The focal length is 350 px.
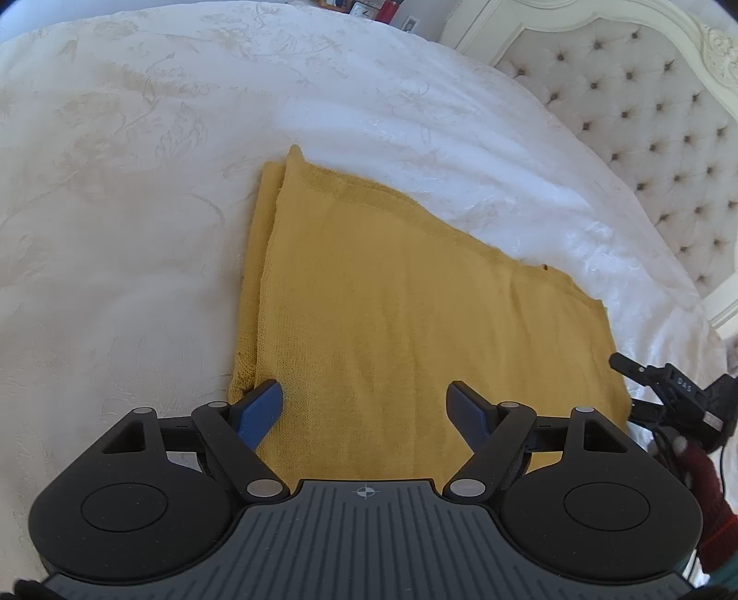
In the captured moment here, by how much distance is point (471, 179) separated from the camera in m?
0.350

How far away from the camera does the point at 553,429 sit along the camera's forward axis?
0.087m

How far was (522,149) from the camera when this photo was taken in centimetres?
51.5

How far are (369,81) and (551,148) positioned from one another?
1.749 ft

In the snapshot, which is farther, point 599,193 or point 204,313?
point 599,193

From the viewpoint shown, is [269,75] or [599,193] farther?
[599,193]

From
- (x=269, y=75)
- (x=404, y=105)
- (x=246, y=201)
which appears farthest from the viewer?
(x=404, y=105)

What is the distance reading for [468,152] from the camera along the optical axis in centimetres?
38.5

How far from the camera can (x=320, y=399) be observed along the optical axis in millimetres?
158

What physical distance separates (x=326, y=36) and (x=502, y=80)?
2.220 ft

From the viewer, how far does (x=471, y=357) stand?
8.80 inches

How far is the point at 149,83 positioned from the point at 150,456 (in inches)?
12.12

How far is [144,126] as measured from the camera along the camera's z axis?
0.624ft

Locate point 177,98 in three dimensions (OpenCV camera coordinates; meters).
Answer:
(-0.154, -0.174, 0.215)

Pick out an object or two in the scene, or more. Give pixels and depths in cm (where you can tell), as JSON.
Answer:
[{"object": "tufted headboard", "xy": [646, 116]}, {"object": "yellow knit garment", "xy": [415, 314], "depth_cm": 21.8}]

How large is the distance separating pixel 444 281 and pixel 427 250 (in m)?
0.028

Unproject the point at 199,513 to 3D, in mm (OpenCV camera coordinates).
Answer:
(-30, 37, 49)

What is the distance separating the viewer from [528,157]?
0.505 meters
